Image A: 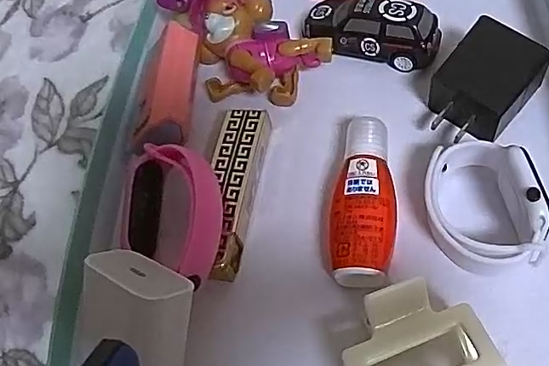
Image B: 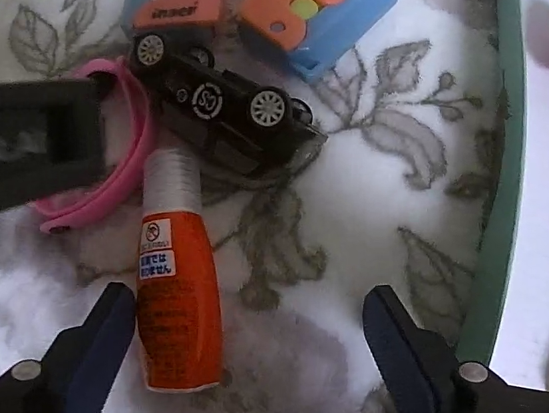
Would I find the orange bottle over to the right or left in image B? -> left
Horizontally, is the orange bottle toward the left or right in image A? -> right
